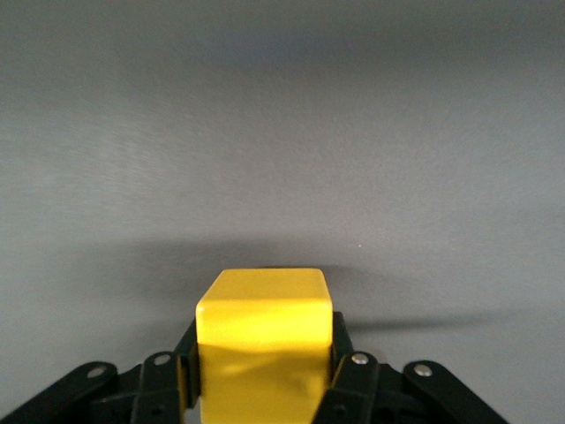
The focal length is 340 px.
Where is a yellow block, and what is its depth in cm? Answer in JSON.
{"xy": [263, 320], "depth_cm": 12.0}
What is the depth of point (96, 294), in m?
0.194
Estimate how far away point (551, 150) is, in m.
0.178
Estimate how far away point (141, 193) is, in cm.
18.9
